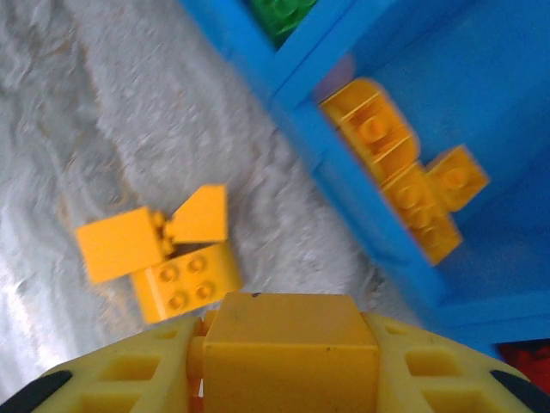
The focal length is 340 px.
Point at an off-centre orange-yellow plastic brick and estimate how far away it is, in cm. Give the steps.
Location: (284, 352)
Edge pixels: (204, 353), (377, 353)
Size in pixels = 377 - 204 = 173 px
Real size ~ 3.6 cm
Distance = focal length * real size / size in pixels = 340 * 3.6 / 173 = 7.1 cm
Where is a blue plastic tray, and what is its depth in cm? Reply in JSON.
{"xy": [462, 66], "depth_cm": 25.1}
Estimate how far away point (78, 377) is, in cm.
6.2
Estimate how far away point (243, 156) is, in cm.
22.4
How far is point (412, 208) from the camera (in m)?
0.21
